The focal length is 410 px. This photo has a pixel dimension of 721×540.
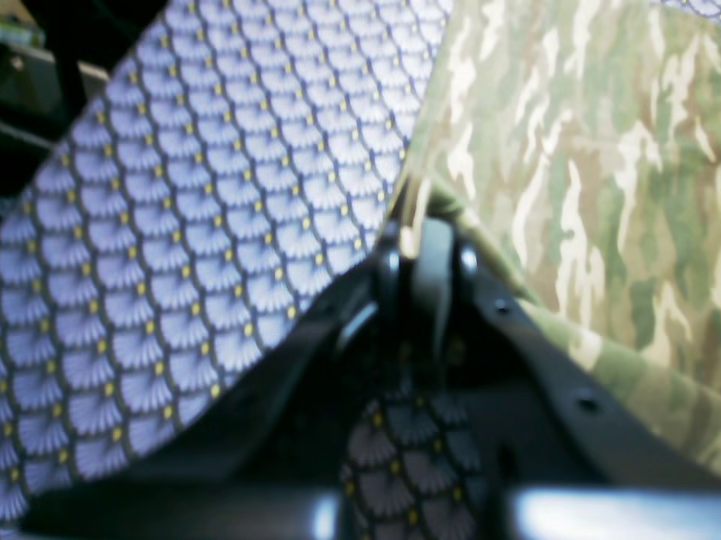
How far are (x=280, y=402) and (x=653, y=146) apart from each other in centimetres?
35.1

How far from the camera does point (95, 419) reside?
0.866ft

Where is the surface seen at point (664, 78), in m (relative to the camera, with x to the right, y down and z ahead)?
(0.255, -0.162, 0.311)

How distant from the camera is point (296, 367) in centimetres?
7.2

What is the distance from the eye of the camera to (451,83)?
1.079 feet

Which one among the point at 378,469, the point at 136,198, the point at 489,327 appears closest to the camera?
the point at 489,327

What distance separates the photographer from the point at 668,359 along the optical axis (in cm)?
24.5

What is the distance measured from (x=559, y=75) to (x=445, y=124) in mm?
110

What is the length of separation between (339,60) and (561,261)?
24.2 cm

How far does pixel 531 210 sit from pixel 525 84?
0.117 meters

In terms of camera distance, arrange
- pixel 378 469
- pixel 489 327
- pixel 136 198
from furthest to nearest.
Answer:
pixel 136 198 > pixel 378 469 > pixel 489 327

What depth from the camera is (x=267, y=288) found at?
0.932 feet

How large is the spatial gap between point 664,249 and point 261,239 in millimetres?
288

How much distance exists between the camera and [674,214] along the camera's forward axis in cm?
27.4

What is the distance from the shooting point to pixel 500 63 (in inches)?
13.02

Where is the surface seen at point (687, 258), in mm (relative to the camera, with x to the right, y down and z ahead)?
(236, -9, 264)

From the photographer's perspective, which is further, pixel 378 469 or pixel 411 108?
pixel 411 108

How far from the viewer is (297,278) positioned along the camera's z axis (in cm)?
28.5

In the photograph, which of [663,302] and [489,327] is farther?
[663,302]

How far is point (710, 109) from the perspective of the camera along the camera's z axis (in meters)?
0.298

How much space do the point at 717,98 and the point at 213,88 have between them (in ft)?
1.354

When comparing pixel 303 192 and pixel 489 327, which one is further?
pixel 303 192

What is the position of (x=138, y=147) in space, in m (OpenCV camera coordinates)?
(-0.163, -0.091, 0.328)
